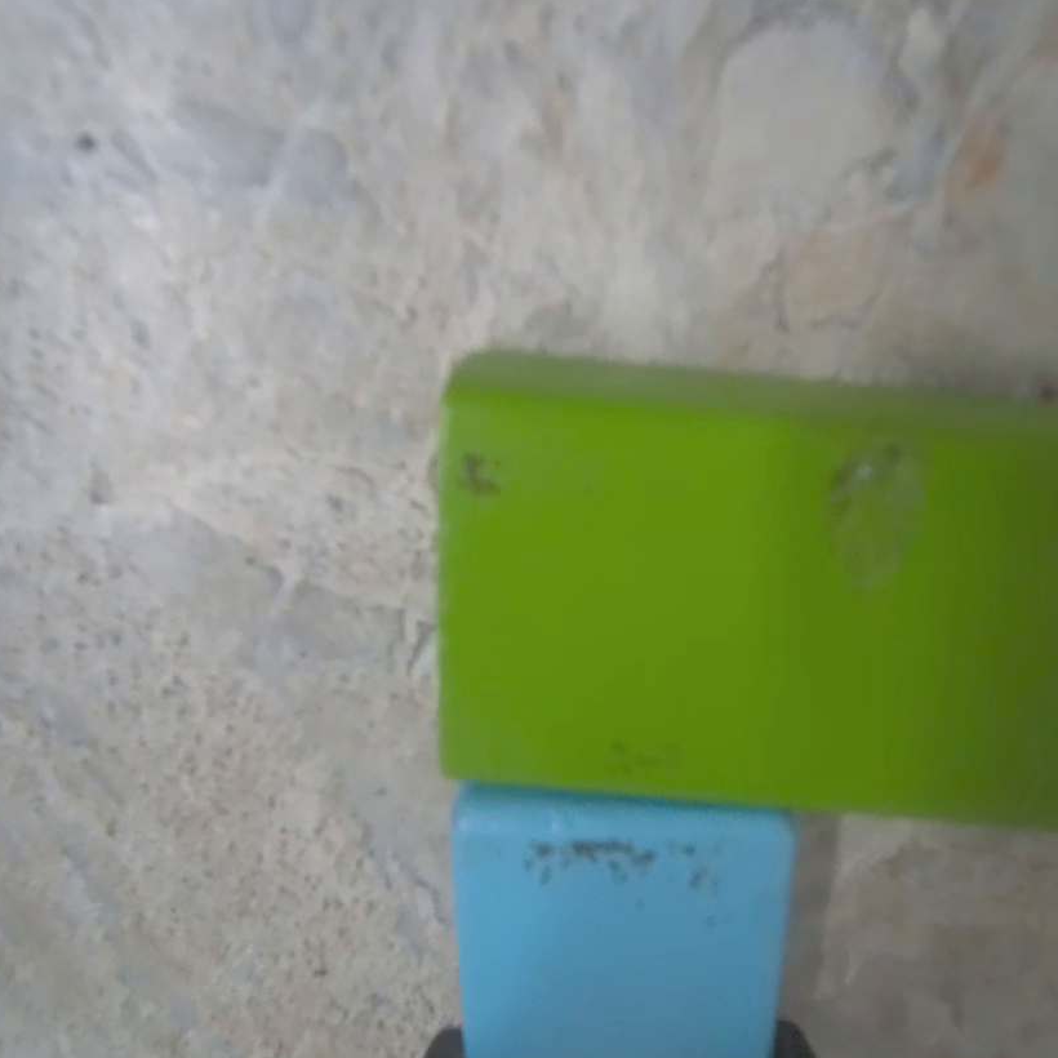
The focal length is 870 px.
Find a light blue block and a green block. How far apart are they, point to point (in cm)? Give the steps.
Light blue block: at (623, 905), depth ≈ 7.2 cm
Green block: at (787, 594), depth ≈ 6.2 cm
Gap in the image plane ≈ 2.7 cm
Depth gap = 7.2 - 6.2 = 1.0 cm
Straight-line distance = √(gap in the image plane² + depth gap²) = √(2.7² + 1.0²) = 2.9 cm
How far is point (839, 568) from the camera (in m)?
0.061
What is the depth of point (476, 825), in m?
0.070
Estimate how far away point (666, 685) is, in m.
0.065
